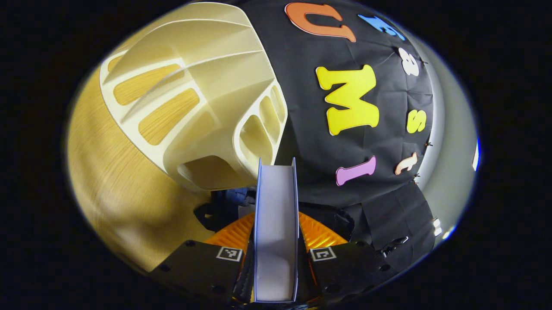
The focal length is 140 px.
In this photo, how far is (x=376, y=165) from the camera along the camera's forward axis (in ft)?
2.265

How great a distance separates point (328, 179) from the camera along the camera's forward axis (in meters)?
0.732

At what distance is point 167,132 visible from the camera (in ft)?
0.544

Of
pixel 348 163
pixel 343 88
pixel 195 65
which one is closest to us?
pixel 195 65

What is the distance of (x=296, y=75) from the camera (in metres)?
0.405

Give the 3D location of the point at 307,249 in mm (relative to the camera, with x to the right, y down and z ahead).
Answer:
(22, 73, 71)

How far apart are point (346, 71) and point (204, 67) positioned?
0.493 m

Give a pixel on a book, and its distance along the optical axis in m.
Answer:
(276, 232), 0.095 m

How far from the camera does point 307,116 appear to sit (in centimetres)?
53.0

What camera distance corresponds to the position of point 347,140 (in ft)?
2.010

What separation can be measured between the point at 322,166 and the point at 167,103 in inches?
27.21

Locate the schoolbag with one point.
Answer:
(236, 196)

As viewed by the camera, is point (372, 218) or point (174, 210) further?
point (372, 218)

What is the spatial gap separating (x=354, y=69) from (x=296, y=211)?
60.4cm

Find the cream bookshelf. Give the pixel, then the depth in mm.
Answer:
[194, 99], 230 mm

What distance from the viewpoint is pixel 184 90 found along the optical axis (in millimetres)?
202

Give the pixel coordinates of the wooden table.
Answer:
(108, 190)

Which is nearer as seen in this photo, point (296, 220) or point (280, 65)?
point (296, 220)

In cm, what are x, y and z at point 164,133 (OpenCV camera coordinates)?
(-17.5, -4.2, 15.9)

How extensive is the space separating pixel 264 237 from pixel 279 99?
10.14 inches

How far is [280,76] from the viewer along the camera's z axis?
1.329 ft
